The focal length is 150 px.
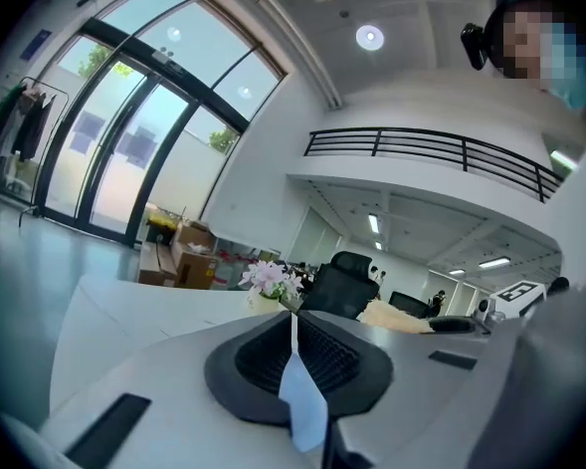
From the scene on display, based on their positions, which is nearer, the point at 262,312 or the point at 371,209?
the point at 262,312

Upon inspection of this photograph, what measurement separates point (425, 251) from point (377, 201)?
2940 millimetres

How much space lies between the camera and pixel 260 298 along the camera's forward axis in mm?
484

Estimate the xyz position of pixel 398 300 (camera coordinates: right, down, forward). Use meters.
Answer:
(1.250, 0.776, 1.483)

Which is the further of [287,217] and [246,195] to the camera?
[287,217]

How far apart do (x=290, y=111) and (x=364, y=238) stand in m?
5.326

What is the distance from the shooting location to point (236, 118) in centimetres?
219.2

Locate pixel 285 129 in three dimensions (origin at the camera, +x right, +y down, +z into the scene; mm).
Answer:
(-163, -2169, 2759)

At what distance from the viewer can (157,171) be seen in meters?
1.622

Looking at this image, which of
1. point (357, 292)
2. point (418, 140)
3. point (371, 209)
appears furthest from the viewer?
point (371, 209)

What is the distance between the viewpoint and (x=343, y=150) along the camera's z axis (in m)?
2.733

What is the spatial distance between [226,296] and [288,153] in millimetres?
3174

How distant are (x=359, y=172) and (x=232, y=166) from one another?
2.068 metres

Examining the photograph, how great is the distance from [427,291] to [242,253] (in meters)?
6.134

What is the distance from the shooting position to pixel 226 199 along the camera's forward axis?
2347 mm

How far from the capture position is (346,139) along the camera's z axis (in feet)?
8.977

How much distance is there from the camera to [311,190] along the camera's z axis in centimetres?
387.2

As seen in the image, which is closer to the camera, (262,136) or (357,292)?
(357,292)

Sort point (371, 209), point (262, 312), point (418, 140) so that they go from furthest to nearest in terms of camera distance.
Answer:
point (371, 209), point (418, 140), point (262, 312)

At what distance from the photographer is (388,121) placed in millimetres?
2315

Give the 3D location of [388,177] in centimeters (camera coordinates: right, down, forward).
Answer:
(139.8, -83.7, 192.0)

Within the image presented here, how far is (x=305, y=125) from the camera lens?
10.179ft

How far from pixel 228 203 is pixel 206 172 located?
2.130 ft
